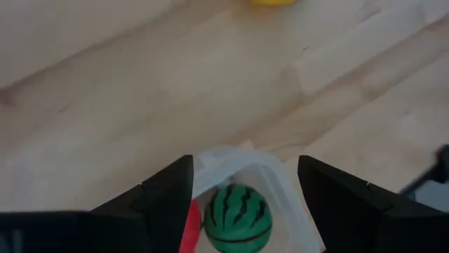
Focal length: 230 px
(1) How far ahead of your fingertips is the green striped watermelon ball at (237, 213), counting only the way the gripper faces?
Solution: Looks like 4.9 centimeters.
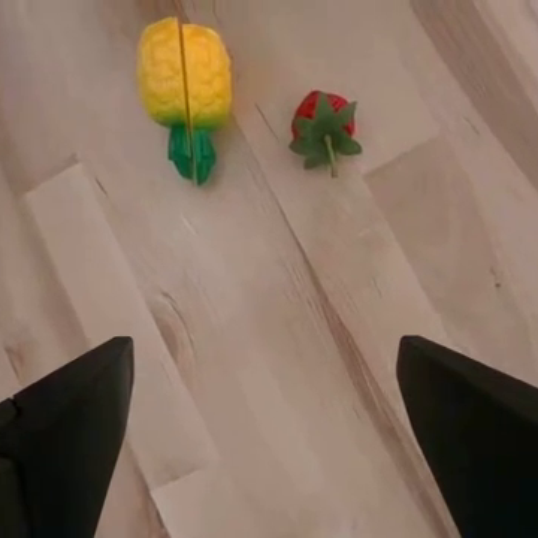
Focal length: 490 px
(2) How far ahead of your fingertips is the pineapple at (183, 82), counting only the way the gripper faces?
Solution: Looks like 15.7 centimeters.
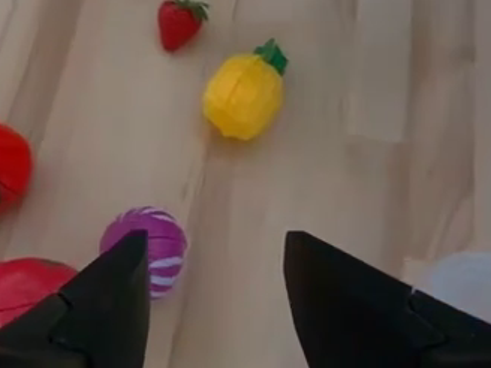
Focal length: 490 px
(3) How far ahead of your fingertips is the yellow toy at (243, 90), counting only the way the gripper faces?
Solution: Looks like 20.1 centimeters.
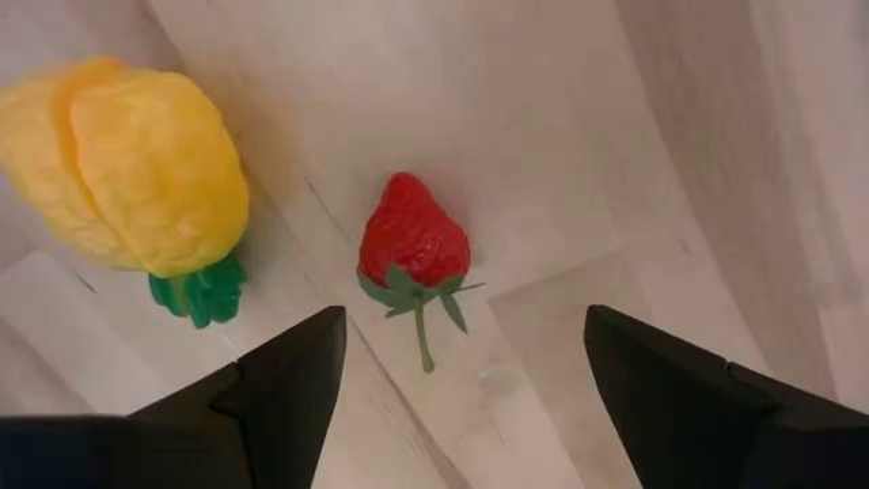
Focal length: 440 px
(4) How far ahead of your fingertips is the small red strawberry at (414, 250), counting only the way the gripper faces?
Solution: Looks like 1.0 centimeters.
